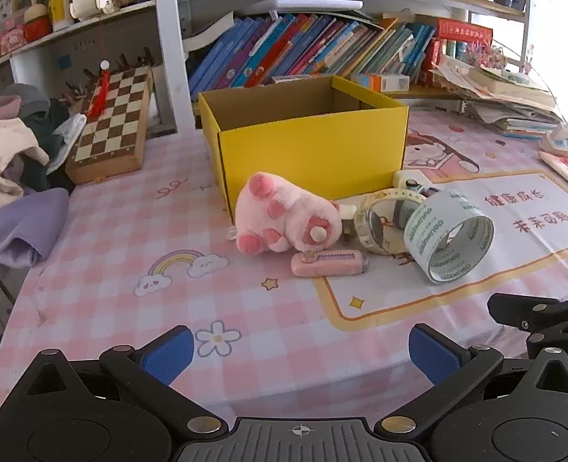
In this picture, how far from the camera is the spot at pixel (x=506, y=101)? Give it in centimeters. Answer: 56.4 cm
what is distance between the spot at pixel (x=79, y=275) and the spot at pixel (x=110, y=316)
Give it in centimeters. Answer: 9.2 cm
Give me the range from the camera to the spot at pixel (x=544, y=78). Give it in centimeters. Answer: 68.5 cm
